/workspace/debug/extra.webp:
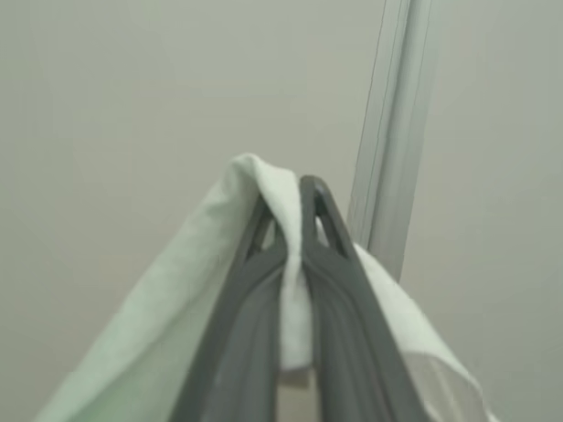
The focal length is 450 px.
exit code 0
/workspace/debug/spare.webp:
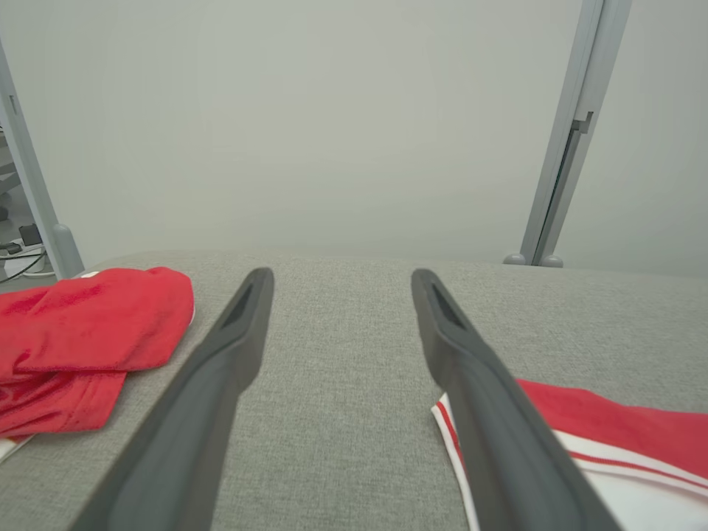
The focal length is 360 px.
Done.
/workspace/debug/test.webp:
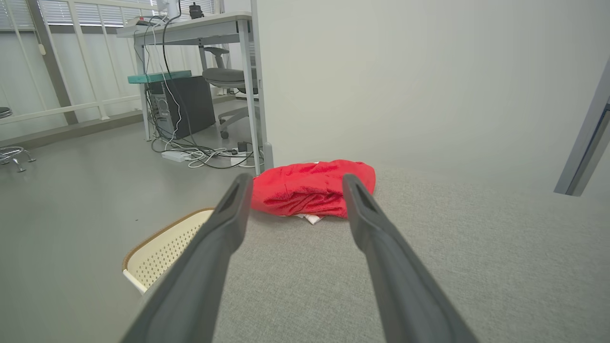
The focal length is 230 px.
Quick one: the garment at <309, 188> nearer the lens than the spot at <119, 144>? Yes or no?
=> Yes.
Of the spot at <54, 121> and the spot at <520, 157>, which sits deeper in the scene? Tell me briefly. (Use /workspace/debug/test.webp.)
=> The spot at <54, 121> lies farther out.
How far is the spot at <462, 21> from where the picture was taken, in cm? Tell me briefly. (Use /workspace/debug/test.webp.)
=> The spot at <462, 21> sits about 58.1 centimetres away.
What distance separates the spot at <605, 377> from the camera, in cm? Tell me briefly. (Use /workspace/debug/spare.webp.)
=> Looks like 24.4 centimetres.
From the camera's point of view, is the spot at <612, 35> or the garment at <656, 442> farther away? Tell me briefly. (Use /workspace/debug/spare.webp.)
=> I'd go with the spot at <612, 35>.
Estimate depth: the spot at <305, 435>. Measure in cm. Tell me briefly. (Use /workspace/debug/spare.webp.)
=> 20.7 centimetres.
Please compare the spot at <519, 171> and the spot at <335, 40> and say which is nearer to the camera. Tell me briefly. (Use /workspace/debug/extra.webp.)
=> It's the spot at <335, 40>.
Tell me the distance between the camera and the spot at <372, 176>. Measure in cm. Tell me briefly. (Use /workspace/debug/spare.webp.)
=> I'd estimate 64.9 centimetres.
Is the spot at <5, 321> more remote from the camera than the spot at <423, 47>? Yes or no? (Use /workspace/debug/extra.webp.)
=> No.
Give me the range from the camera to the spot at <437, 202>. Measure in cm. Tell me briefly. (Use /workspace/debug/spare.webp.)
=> It's roughly 66.1 centimetres from the lens.
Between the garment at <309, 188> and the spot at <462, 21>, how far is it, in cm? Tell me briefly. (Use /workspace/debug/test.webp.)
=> ~62.5 centimetres
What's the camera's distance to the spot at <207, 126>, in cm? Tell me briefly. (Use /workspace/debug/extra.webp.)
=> Maybe 44.1 centimetres.
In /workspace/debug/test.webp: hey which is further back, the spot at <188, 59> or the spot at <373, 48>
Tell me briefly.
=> That would be the spot at <188, 59>.
